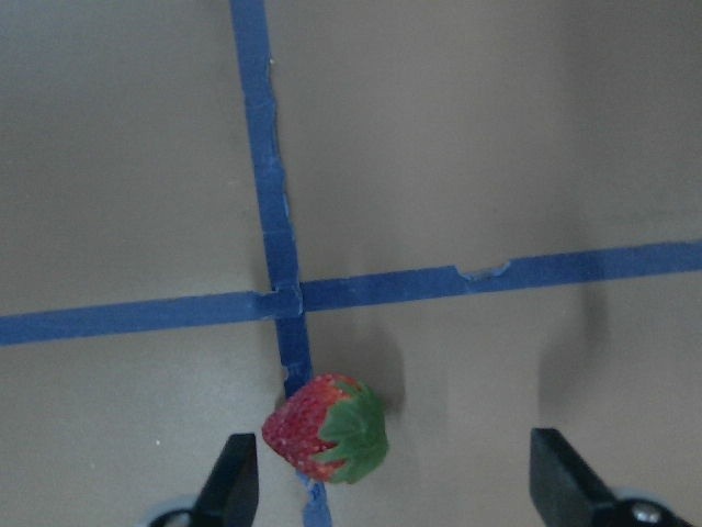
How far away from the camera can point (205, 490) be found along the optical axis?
114 mm

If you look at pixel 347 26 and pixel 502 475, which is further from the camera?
pixel 502 475

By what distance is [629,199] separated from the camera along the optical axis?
0.16m

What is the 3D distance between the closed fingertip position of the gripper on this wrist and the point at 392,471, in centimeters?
1.8

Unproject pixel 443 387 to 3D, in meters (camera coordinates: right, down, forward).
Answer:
(0.030, 0.040, 0.168)

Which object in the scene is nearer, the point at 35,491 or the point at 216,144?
the point at 216,144

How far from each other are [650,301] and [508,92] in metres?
0.08

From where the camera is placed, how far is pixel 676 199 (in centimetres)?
15.5

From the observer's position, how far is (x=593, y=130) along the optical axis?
15.2 cm

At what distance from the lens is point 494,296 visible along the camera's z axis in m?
0.16

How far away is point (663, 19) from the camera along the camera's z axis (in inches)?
5.77

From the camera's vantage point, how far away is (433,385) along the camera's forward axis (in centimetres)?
16.8

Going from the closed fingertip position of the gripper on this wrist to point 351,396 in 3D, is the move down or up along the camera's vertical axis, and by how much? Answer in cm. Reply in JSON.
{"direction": "up", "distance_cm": 2.0}

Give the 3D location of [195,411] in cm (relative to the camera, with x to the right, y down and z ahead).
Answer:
(-5.3, 4.9, 17.1)

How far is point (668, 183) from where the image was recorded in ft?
0.51

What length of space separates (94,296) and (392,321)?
97mm

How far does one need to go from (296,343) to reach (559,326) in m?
0.09

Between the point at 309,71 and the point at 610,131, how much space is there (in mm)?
92

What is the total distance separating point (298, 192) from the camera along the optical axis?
0.520 feet

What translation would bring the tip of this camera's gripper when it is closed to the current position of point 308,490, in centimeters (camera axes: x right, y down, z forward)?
(-2.7, 2.0, 1.5)

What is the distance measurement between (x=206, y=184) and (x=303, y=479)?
103mm

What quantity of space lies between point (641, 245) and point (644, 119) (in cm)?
3.8

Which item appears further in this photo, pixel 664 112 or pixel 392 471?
pixel 392 471

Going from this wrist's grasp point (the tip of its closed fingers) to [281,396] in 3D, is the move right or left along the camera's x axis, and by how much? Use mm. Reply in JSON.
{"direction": "left", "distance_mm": 36}

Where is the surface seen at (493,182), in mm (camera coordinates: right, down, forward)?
(43, -25, 156)
